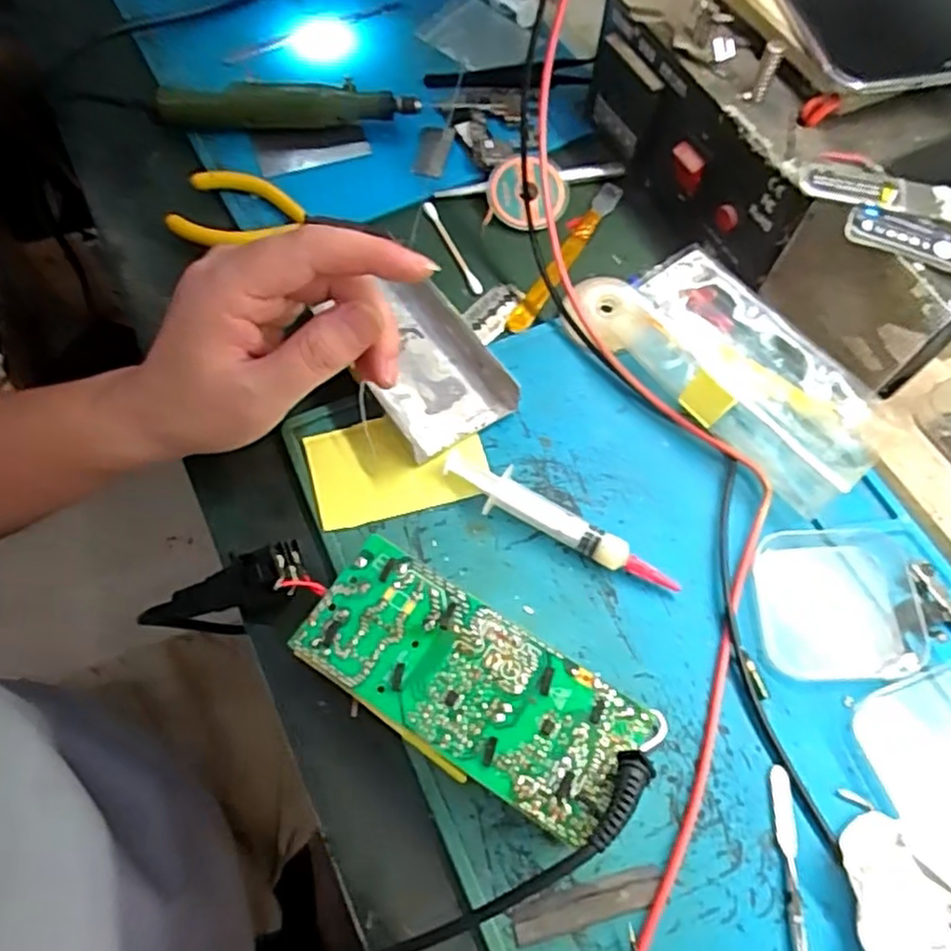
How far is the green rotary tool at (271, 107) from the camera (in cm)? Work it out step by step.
Edges: (153, 105), (422, 105)
True size across the line of sight ≈ 16.4 cm
Size in the image = 422 − 153 = 269 px
Focal length ≈ 710 px
Depth = focal length × true size / size in the image = 710 × 16.4 / 269 = 43.3 cm
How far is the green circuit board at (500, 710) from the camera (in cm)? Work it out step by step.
Edges: (318, 600), (614, 787)
True size across the line of sight ≈ 14.0 cm
Size in the image = √((614 − 318)² + (787 − 600)²) = 350 px
Depth = focal length × true size / size in the image = 710 × 14.0 / 350 = 28.4 cm
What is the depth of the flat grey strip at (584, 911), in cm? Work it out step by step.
Edges: (512, 925), (658, 883)
True size across the line of sight ≈ 5.5 cm
Size in the image = √((658 − 512)² + (925 − 883)²) = 152 px
Depth = focal length × true size / size in the image = 710 × 5.5 / 152 = 25.7 cm
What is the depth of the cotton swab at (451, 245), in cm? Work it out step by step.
Edges: (424, 202), (480, 294)
True size across the line of sight ≈ 6.1 cm
Size in the image = √((480 − 424)² + (294 − 202)²) = 108 px
Depth = focal length × true size / size in the image = 710 × 6.1 / 108 = 40.1 cm
